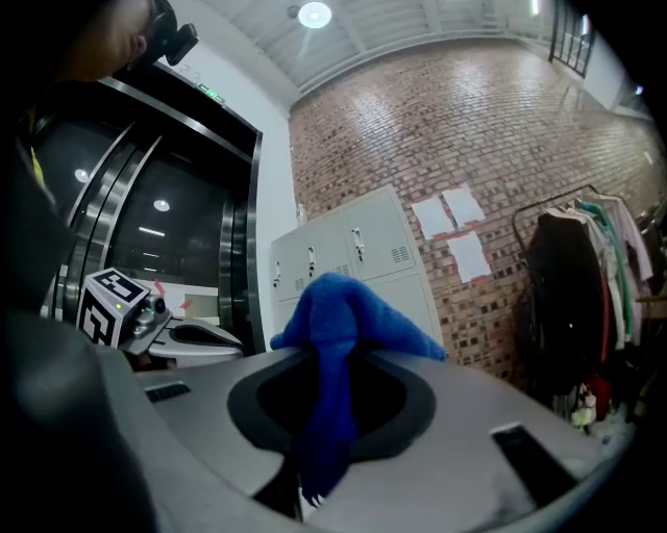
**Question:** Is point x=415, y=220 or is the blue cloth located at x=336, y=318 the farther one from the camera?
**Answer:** The farther one is point x=415, y=220.

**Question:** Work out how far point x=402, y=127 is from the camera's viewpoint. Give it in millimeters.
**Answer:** 1203 millimeters, roughly.

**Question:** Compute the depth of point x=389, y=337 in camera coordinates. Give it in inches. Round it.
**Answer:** Its depth is about 3 inches.

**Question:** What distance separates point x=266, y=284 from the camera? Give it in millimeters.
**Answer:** Estimated at 1033 millimeters.

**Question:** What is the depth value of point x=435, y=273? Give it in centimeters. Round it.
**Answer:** That's 95 centimeters.

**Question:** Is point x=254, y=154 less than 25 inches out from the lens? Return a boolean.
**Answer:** False

